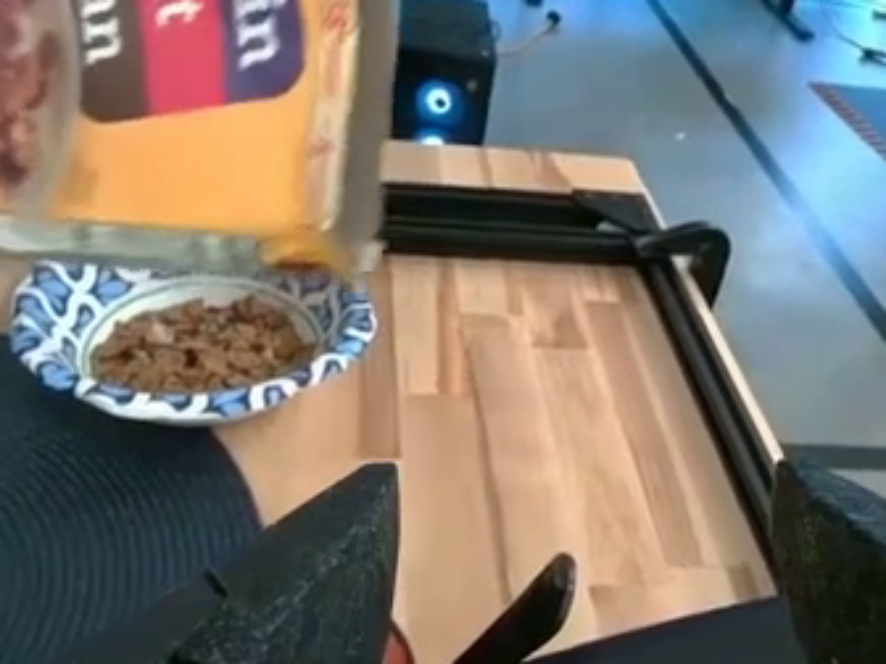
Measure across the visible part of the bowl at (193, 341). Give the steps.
Actual span ≈ 17.2 cm
Edges: (11, 339), (361, 353)
Span in the image = sqrt((361 - 11)^2 + (353 - 339)^2) = 350 px
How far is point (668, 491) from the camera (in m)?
0.476
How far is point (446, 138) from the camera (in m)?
2.073
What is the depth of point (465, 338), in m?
0.558
